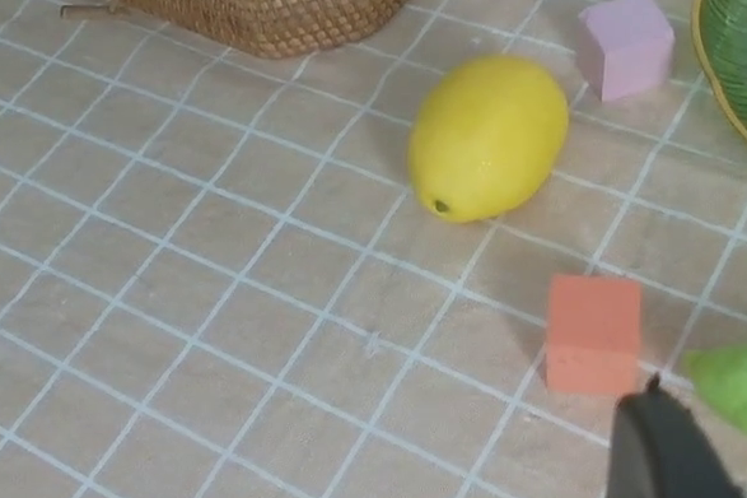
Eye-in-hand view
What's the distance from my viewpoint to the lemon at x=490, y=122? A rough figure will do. Estimated at 0.51 m.
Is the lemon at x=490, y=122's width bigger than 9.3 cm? No.
